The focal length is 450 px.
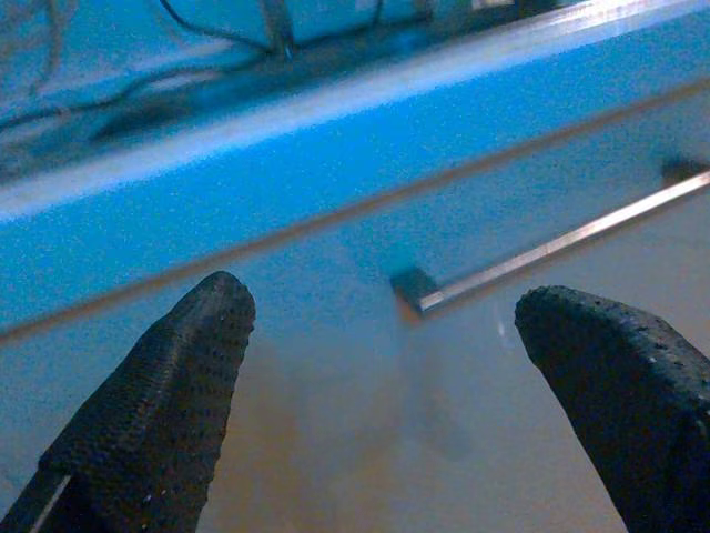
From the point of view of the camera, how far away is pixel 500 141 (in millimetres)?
191

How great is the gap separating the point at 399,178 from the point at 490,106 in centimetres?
4.7

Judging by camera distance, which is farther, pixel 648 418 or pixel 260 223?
pixel 260 223

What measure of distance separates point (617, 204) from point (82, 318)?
26.2 cm

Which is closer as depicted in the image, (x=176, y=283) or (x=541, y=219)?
(x=176, y=283)

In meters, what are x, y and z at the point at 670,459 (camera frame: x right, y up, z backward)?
(0.042, -0.026, -0.059)

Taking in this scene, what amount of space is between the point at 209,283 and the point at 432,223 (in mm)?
133

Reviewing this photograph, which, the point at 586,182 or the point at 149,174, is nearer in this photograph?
the point at 149,174

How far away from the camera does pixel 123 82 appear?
0.606 m

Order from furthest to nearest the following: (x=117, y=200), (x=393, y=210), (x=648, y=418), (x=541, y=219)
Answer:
(x=541, y=219) > (x=393, y=210) > (x=117, y=200) > (x=648, y=418)

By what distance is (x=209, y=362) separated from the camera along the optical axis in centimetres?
7.9

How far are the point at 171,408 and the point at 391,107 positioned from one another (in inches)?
5.28

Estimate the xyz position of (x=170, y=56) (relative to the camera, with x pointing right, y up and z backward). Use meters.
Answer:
(-0.252, 0.284, -0.613)

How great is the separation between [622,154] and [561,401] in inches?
7.63

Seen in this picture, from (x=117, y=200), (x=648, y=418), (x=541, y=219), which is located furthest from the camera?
(x=541, y=219)

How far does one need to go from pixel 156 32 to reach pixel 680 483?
0.705 meters

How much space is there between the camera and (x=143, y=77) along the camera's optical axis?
2.007ft

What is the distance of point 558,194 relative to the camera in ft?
0.740

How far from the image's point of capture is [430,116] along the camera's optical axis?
0.173 metres

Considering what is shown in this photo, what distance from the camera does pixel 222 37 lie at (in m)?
0.622

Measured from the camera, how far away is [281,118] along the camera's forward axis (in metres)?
0.188

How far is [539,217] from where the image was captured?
0.227 m

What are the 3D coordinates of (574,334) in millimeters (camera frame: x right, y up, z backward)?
(41, -13, -83)
